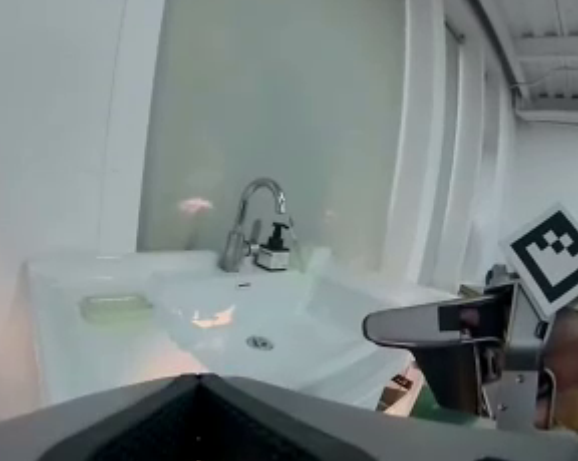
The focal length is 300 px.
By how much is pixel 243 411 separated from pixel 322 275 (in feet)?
3.023

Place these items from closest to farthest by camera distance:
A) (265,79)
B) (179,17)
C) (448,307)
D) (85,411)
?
1. (85,411)
2. (448,307)
3. (179,17)
4. (265,79)

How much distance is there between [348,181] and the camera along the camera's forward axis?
5.036ft

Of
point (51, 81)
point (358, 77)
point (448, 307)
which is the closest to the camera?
point (448, 307)

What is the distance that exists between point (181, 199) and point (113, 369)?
2.115ft

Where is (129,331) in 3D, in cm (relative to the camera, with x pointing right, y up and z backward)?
(-24.6, -16.8, -42.4)

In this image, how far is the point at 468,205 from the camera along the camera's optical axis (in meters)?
2.683

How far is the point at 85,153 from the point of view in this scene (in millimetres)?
535

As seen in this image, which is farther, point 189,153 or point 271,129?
point 271,129

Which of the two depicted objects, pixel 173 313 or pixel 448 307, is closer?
pixel 448 307

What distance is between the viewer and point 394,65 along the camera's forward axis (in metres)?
1.762

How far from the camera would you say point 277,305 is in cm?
87.8

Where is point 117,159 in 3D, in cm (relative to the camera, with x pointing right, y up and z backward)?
(-37.6, 16.3, -59.0)

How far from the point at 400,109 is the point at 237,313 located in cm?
168.6

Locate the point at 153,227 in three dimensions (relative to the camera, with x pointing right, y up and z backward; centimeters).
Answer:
(-39.5, 0.7, -83.0)

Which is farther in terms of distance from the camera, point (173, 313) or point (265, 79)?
point (265, 79)

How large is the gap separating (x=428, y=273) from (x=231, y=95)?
234.0 cm

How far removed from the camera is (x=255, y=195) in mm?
1088

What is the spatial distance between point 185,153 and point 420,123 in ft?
5.173

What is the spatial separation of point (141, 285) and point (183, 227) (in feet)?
1.071

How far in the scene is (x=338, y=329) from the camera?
0.897 meters

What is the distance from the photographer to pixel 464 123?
2.693 metres

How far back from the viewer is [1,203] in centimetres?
42.3
